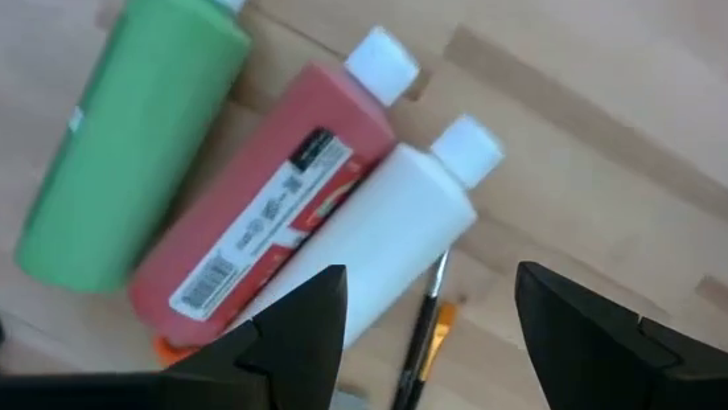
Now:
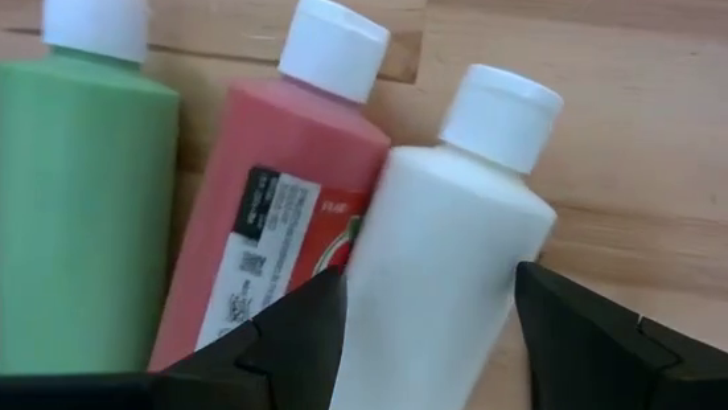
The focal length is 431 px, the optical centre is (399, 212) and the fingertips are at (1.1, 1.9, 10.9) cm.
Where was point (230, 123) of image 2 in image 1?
[303, 87]
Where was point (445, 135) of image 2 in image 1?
[434, 148]
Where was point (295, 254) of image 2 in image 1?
[320, 187]
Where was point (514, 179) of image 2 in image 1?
[462, 189]
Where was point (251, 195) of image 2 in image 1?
[310, 142]
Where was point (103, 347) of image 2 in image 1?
[135, 205]
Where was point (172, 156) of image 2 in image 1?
[229, 87]
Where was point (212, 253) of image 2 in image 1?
[267, 170]
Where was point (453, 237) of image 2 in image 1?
[422, 211]
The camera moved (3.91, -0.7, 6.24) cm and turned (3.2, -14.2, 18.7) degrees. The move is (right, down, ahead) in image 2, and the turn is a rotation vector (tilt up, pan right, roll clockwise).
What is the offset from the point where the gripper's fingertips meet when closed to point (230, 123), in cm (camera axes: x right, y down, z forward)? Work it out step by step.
In image 1: (303, 87)
Lens distortion: small
Corrected for the turn = (303, 87) rotated by (-3.2, 14.2, -18.7) degrees = (381, 135)
Parallax in x = 381 - 230 = 151 px
Pixels from centre = 381 - 399 = -18 px
Depth = (focal length · move right - pixels from centre · move ahead) / parallax = (431 · 3.91 - (-18) · 6.24) / 151 = (1685.21 - (-112.32)) / 151 = 1797.53 / 151 = 11.9 cm
Right of the camera = (x - centre x) · depth / focal length = (230 - 399) · 11.9 / 431 = -4.7 cm
Down from the camera = (y - centre y) · depth / focal length = (123 - 212) · 11.9 / 431 = -2.5 cm
From the fingertips = (right, down, depth) - fingertips = (-4.7, -2.5, 11.9) - (1.1, 1.9, 10.9) = (-5.8, -4.4, 1.0) cm
Would the fingertips close on that exact spot? no
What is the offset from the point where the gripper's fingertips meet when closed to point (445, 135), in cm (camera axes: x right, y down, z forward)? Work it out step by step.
In image 1: (434, 148)
Lens distortion: small
Corrected for the turn = (434, 148) rotated by (-3.2, 14.2, -18.7) degrees = (523, 144)
Parallax in x = 523 - 445 = 78 px
Pixels from centre = 523 - 399 = 124 px
Depth = (focal length · move right - pixels from centre · move ahead) / parallax = (431 · 3.91 - 124 · 6.24) / 78 = (1685.21 - 773.76) / 78 = 911.45 / 78 = 11.7 cm
Right of the camera = (x - centre x) · depth / focal length = (445 - 399) · 11.7 / 431 = 1.2 cm
Down from the camera = (y - centre y) · depth / focal length = (135 - 212) · 11.7 / 431 = -2.1 cm
From the fingertips = (right, down, depth) - fingertips = (1.2, -2.1, 11.7) - (1.1, 1.9, 10.9) = (0.1, -4.0, 0.8) cm
Would the fingertips close on that exact spot? no
